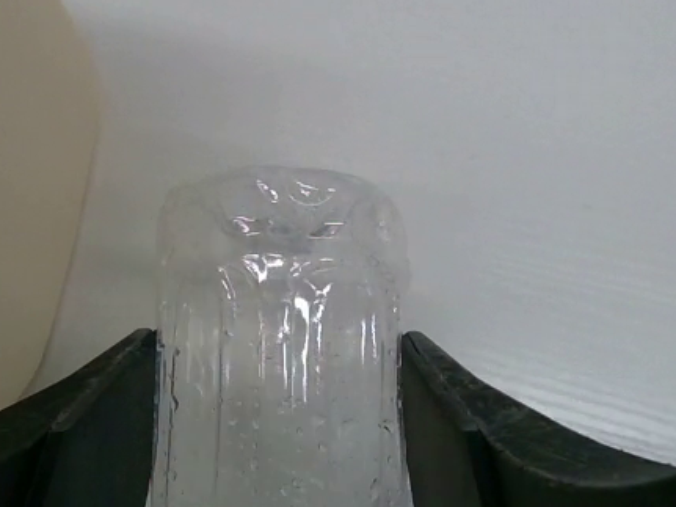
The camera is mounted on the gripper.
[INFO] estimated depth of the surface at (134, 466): 11.5 cm
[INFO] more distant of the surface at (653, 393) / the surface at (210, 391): the surface at (653, 393)
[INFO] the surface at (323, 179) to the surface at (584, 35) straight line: 13.2 cm
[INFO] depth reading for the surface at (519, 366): 23.0 cm
